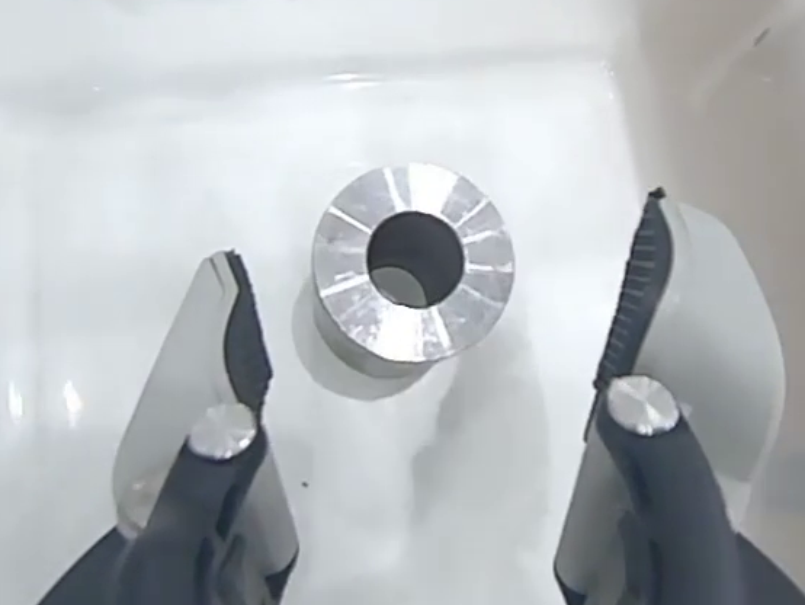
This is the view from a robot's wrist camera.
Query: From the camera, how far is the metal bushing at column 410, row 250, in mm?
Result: 137 mm
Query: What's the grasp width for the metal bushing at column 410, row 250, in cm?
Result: 3.7 cm
